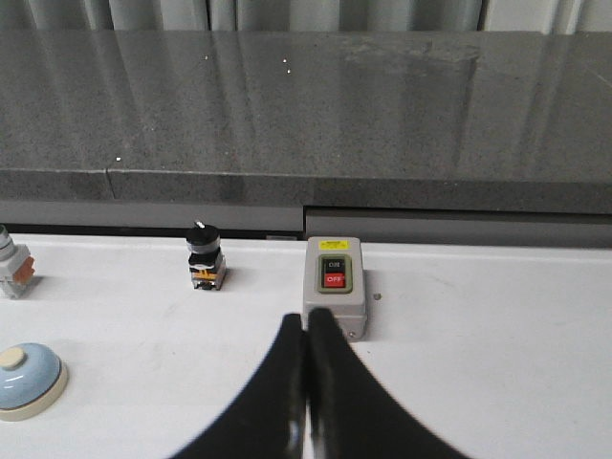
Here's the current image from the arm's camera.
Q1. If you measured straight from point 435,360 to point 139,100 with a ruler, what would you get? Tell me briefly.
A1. Estimated: 0.548 metres.

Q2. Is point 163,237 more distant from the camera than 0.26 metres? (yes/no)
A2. yes

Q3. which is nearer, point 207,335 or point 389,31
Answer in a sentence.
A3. I'd say point 207,335.

